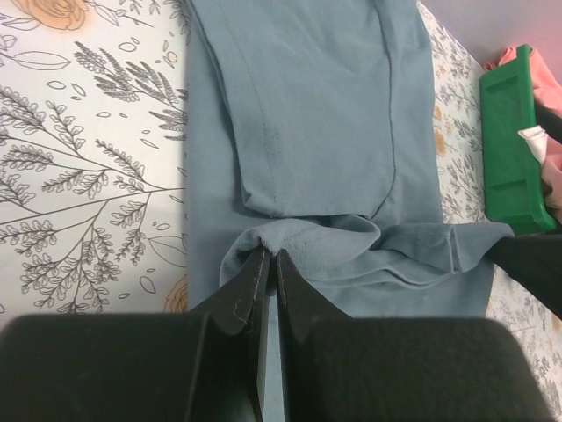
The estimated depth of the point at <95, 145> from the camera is sixteen centimetres.
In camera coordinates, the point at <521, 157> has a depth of forty centimetres.
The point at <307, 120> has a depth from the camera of twenty-three centimetres.
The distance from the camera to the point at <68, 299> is fourteen centimetres.
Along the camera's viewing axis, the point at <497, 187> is forty-two centimetres out.
